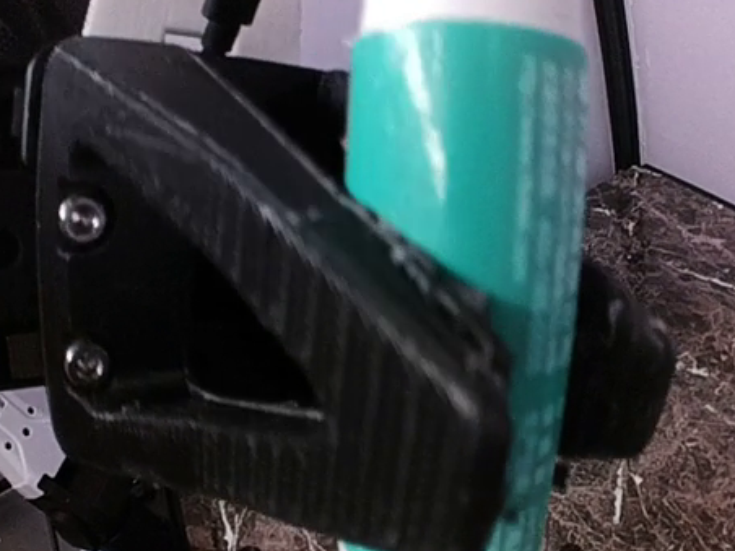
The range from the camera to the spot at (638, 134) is 0.72 m.
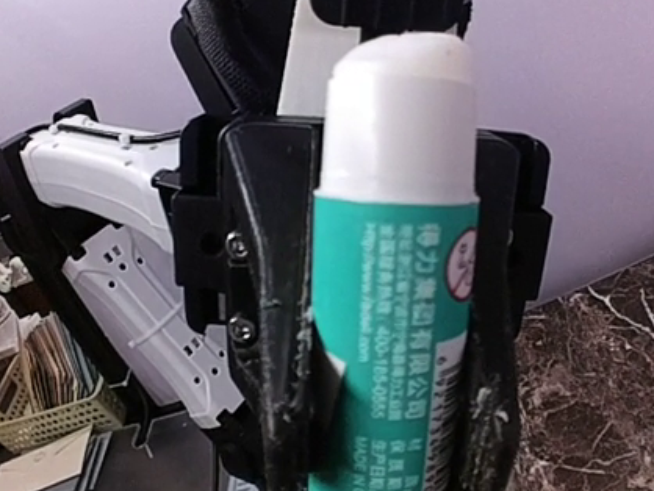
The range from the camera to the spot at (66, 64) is 0.54 m.
